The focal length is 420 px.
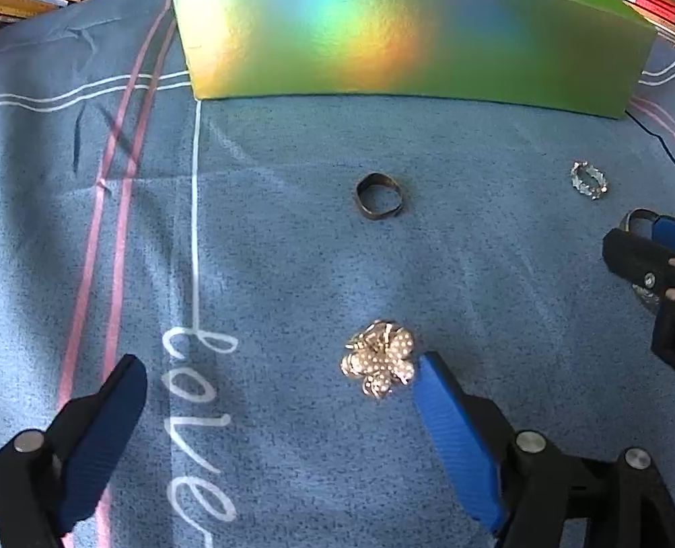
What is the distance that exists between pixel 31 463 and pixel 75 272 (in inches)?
4.03

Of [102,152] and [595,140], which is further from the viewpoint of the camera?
[595,140]

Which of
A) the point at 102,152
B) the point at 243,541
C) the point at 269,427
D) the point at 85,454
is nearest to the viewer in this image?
the point at 85,454

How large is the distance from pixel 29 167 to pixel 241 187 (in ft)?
0.41

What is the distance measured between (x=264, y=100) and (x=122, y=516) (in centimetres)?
20.0

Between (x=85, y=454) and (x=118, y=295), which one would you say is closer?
(x=85, y=454)

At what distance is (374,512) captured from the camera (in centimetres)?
10.4

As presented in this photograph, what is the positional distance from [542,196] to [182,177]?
0.17m

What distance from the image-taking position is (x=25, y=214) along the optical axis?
15.3cm

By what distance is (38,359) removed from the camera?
118 millimetres

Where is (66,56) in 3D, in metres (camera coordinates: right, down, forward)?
(-0.209, -0.173, 0.242)

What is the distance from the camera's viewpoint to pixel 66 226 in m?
0.15

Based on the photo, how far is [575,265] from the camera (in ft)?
0.51

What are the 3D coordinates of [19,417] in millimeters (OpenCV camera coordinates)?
(-107, 53, 106)

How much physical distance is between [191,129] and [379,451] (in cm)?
17.0

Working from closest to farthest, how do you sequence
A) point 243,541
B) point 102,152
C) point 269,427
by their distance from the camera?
point 243,541 → point 269,427 → point 102,152

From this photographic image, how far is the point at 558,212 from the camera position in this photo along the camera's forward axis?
0.17 meters

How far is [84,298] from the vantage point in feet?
0.44

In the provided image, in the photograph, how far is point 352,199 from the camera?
16.7cm

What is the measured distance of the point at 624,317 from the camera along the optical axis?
0.14 m

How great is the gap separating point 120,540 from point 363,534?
0.231 feet

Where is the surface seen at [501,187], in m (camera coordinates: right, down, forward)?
(0.076, -0.038, 0.177)
